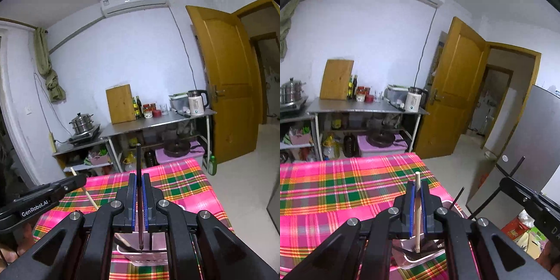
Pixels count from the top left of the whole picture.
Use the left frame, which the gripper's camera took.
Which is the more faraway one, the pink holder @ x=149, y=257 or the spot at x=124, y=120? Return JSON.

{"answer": "spot at x=124, y=120"}

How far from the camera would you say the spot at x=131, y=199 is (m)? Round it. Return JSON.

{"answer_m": 0.08}

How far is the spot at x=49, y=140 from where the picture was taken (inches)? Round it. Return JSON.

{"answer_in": 51}

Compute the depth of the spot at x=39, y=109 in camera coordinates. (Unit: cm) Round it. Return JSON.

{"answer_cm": 117}

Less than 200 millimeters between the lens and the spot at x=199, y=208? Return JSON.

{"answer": false}

